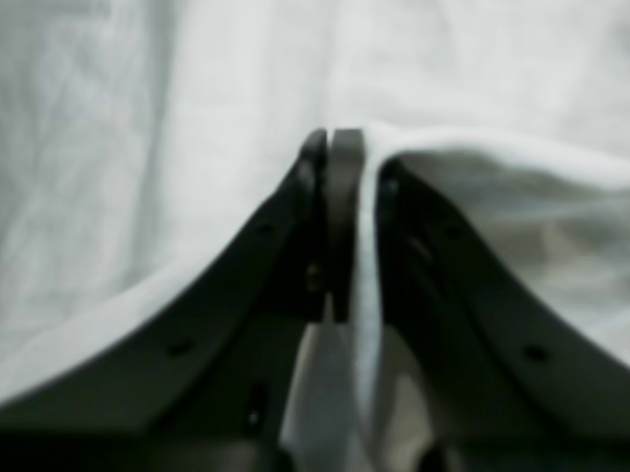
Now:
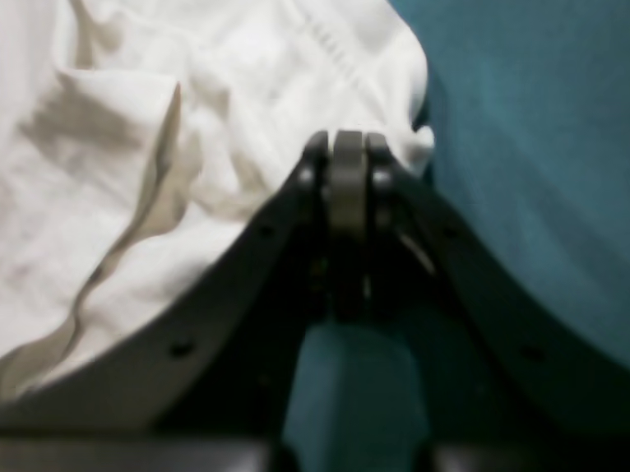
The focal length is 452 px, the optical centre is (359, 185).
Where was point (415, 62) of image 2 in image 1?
out of view
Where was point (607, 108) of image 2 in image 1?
out of view
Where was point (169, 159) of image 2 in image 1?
out of view
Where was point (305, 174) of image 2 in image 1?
on the gripper
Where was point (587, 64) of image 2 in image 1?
out of view
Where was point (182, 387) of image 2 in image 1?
on the gripper
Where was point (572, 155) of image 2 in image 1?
out of view
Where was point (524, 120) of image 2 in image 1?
out of view
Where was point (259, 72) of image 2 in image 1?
out of view
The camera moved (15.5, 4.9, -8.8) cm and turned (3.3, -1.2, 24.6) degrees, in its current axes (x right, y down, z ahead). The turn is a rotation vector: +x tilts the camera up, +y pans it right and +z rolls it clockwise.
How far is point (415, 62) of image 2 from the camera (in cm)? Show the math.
In image 1: out of view, so can't triangulate
Estimated depth: about 14.4 cm
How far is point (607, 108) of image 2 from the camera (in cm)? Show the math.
In image 1: out of view, so can't triangulate
Estimated depth: about 12.5 cm
